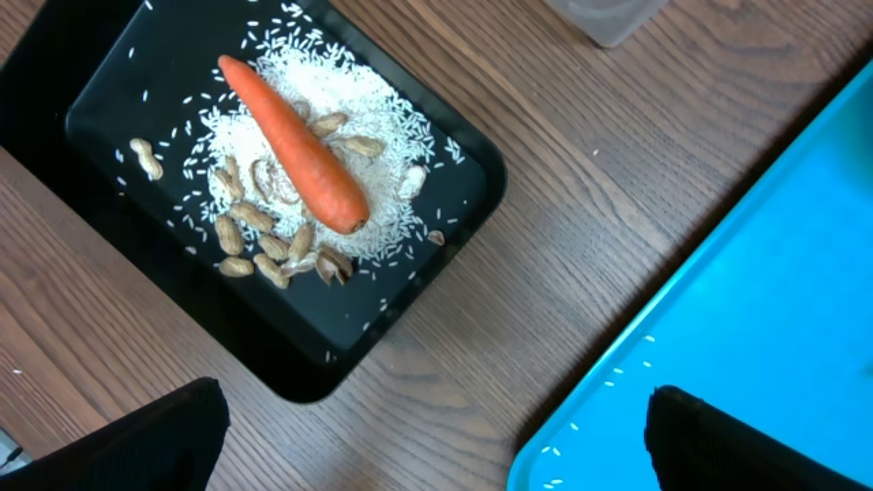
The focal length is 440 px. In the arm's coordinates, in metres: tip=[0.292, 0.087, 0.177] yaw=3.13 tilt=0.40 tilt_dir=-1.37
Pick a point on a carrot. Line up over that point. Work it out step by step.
Carrot: at (332, 195)
Spot straight below the gripper: (462, 282)
Error right in the image ≈ -0.069 m
Error up in the image ≈ 0.051 m
Image right, in the arm's axes = (cos(yaw), sin(yaw)) = (cos(3.13), sin(3.13)) = (-1.000, 0.012)
Image up, in the arm's axes = (-sin(yaw), cos(yaw)) = (-0.012, -1.000)
Move = error right × image right + error up × image up = -0.069 × (-1.000, 0.012) + 0.051 × (-0.012, -1.000) = (0.068, -0.052) m
Goal = tip + move = (0.292, 0.087) + (0.068, -0.052) = (0.360, 0.035) m
Length of the move = √(0.068² + (-0.052)²) = 0.086 m
Lined up already (within 0.02 m)? 0.086 ≥ 0.02, so no
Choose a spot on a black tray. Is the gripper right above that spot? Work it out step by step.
Black tray: at (74, 111)
Spot straight below the gripper: (462, 282)
Error right in the image ≈ -0.256 m
Error up in the image ≈ 0.108 m
Image right, in the arm's axes = (cos(yaw), sin(yaw)) = (cos(3.13), sin(3.13)) = (-1.000, 0.012)
Image up, in the arm's axes = (-sin(yaw), cos(yaw)) = (-0.012, -1.000)
Move = error right × image right + error up × image up = -0.256 × (-1.000, 0.012) + 0.108 × (-0.012, -1.000) = (0.255, -0.111) m
Goal = tip + move = (0.292, 0.087) + (0.255, -0.111) = (0.547, -0.024) m
Length of the move = √(0.255² + (-0.111)²) = 0.278 m
Lined up (within 0.02 m)? 0.278 ≥ 0.02, so no
